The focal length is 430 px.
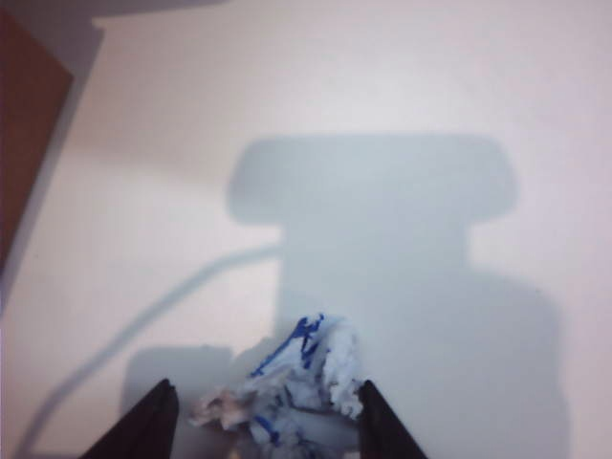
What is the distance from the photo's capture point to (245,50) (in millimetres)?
138

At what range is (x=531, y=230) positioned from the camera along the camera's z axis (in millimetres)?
126

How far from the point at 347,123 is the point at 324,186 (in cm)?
2.1

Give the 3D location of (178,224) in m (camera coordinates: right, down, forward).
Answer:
(-0.040, -0.001, 0.131)

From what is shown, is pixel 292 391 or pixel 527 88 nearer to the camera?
pixel 292 391

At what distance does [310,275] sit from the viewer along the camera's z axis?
0.127 meters

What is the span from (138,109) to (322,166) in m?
0.061

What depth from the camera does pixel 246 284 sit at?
127 millimetres

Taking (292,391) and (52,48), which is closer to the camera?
(292,391)

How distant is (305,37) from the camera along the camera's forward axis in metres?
0.137

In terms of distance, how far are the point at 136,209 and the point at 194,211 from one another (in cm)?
1.8

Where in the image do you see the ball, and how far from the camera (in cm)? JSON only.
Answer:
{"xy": [297, 391], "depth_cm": 11.0}

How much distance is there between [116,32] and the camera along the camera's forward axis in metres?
0.141

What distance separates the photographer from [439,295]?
0.408ft

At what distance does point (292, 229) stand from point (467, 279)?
5.2cm

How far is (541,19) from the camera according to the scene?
135mm

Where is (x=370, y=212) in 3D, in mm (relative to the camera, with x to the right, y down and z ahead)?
(17, -5, 129)
